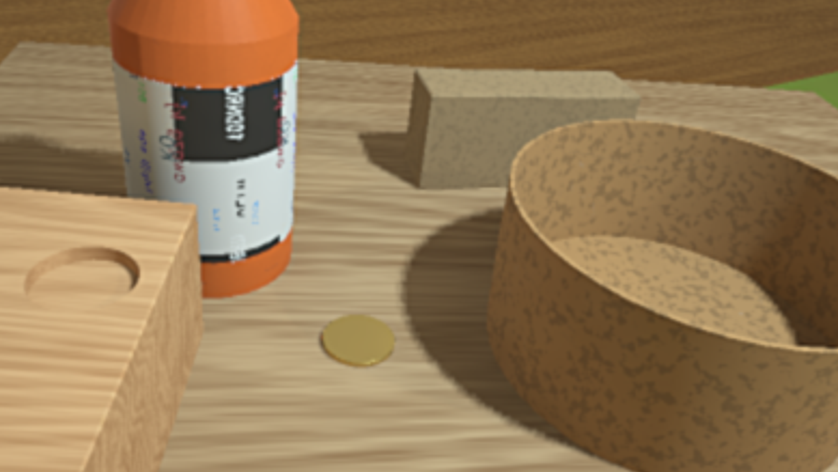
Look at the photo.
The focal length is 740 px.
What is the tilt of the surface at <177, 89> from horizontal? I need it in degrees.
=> Approx. 89 deg.
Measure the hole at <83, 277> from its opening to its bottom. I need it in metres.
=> Approx. 0.004 m.
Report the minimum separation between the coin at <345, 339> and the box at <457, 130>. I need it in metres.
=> Approx. 0.094 m.
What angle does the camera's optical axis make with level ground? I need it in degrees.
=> Approx. 33 deg.
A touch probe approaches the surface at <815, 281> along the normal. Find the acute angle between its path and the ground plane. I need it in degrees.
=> Approx. 3 deg.
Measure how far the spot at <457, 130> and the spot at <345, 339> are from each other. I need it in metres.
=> Approx. 0.119 m.
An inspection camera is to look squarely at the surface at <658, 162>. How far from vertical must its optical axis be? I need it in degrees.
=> Approx. 88 deg.
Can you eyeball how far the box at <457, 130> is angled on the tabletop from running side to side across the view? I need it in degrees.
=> Approx. 15 deg.
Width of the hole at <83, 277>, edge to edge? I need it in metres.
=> Approx. 0.026 m.
